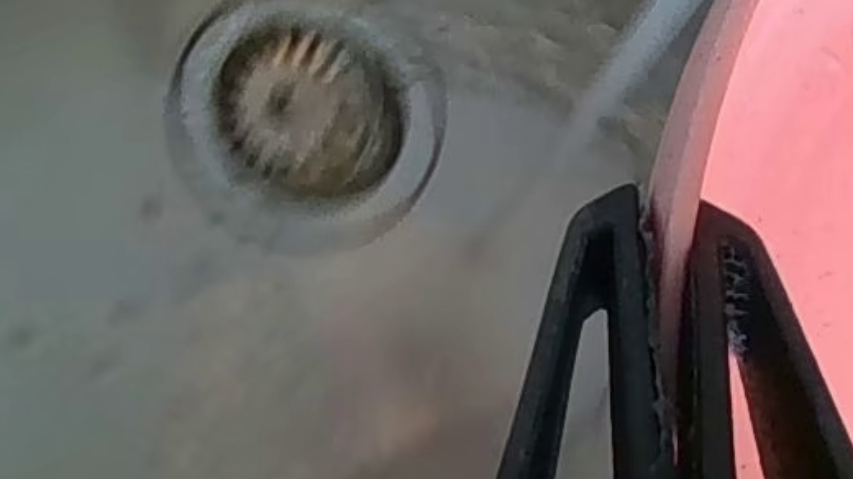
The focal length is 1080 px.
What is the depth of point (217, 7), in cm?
47.0
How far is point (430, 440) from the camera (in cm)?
46.3
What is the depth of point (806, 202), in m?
0.165
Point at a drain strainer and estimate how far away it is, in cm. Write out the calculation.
Location: (305, 94)
Endpoints: (172, 94), (437, 152)
Span in pixels = √((437 - 172)² + (152 - 94)²) = 271 px
True span ≈ 11.6 cm
Depth = focal length × true span / span in pixels = 1080 × 11.6 / 271 = 46.2 cm
